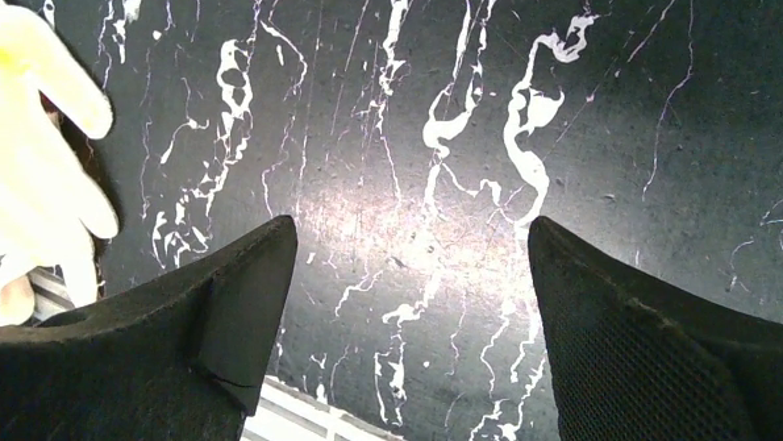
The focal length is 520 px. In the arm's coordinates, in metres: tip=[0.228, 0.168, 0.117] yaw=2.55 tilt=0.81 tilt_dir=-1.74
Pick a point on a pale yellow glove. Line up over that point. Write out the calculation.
Pale yellow glove: pixel (53, 206)
Going straight down, the gripper lands at: (502, 173)
Offset right in the image ≈ -0.304 m
Offset up in the image ≈ -0.043 m
Image right, in the arm's axes = (cos(yaw), sin(yaw)) = (cos(2.55), sin(2.55)) = (-0.830, 0.558)
Image up, in the arm's axes = (-sin(yaw), cos(yaw)) = (-0.558, -0.830)
Move = offset right × image right + offset up × image up = -0.304 × (-0.830, 0.558) + (-0.043) × (-0.558, -0.830) = (0.276, -0.134) m
Target = tip + move = (0.228, 0.168) + (0.276, -0.134) = (0.504, 0.034) m
Length of the move = √(0.276² + (-0.134)²) = 0.307 m
Lined up already (within 0.02 m)? 0.307 ≥ 0.02, so no
